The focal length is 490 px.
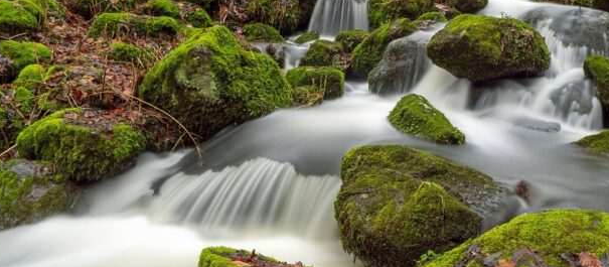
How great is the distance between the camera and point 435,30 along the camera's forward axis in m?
11.1

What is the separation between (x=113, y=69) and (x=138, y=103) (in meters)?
1.53

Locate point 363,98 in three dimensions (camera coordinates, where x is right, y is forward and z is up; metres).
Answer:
(1.21, 9.91, 0.71)

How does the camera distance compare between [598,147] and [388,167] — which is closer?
[388,167]

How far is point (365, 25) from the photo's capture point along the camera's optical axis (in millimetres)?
14475

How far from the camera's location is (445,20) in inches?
478

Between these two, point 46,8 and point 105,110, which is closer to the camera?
point 105,110

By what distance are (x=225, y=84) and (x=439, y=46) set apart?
3.81 m

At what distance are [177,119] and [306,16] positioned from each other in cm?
846

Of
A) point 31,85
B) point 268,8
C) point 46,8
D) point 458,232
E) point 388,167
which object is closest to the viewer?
point 458,232

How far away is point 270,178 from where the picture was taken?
6.38 metres

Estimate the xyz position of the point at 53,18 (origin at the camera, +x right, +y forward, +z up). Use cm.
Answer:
(-548, 1124, 252)

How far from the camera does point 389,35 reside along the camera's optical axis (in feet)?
35.5

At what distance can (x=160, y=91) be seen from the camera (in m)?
7.34

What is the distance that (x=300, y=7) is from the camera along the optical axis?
14863 millimetres

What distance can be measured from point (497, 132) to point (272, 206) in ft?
14.0

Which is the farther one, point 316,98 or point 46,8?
point 46,8

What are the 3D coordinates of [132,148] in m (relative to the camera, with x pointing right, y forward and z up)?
(-2.30, 6.78, -0.20)

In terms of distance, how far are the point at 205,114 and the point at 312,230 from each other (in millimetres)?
2876

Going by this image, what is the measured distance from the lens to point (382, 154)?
5.29 meters

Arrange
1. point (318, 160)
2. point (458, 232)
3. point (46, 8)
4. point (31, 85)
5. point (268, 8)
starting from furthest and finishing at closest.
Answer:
point (268, 8)
point (46, 8)
point (31, 85)
point (318, 160)
point (458, 232)

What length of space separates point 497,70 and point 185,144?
554 centimetres

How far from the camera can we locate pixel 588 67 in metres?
8.67
